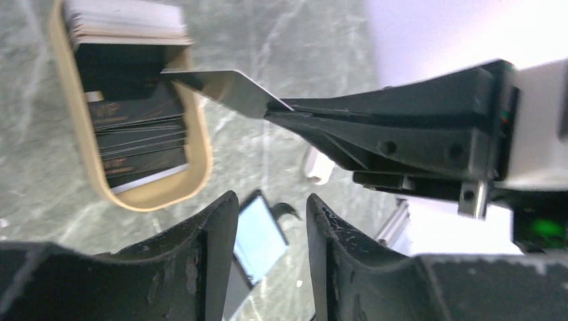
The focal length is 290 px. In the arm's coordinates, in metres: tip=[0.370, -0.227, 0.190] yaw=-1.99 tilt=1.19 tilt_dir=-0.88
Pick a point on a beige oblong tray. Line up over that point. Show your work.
Beige oblong tray: at (164, 192)
Spot straight below the gripper: (132, 191)
Error right in the picture ≈ 0.029 m
Error up in the picture ≈ 0.000 m
Picture right, in the arm's axes = (cos(yaw), sin(yaw)) = (cos(-1.99), sin(-1.99)) = (-0.407, -0.913)
Picture up, in the arm's axes = (-sin(yaw), cos(yaw)) = (0.913, -0.407)
Move = error right · picture right + error up · picture up = 0.029 · (-0.407, -0.913) + 0.000 · (0.913, -0.407) = (-0.012, -0.026) m
New position = tip + move = (0.370, -0.227) + (-0.012, -0.026) = (0.358, -0.253) m
Distance to move = √((-0.012)² + (-0.026)²) = 0.029 m
Lined up before moving (within 0.02 m)? 0.029 ≥ 0.02, so no
